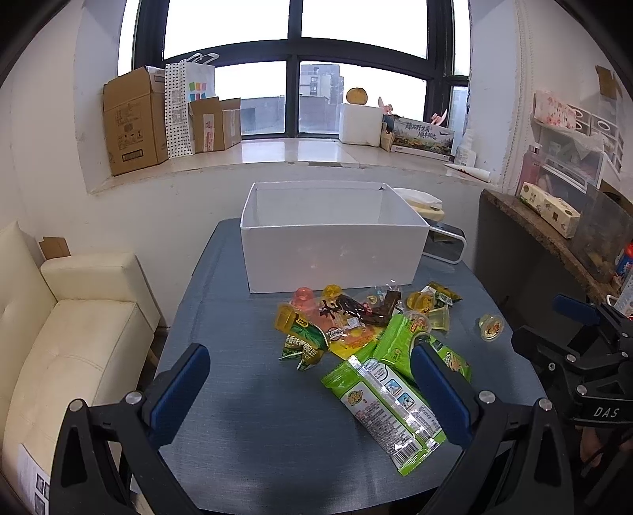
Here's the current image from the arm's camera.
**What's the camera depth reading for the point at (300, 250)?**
0.344 meters.

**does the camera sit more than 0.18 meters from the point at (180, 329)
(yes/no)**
Yes.

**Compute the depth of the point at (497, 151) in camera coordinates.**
0.606 meters.

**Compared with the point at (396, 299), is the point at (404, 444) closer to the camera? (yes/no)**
Yes.

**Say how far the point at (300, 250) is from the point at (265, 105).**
0.979 meters.

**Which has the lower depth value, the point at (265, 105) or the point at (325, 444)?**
The point at (325, 444).

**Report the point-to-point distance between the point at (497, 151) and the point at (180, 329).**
1.061 meters.

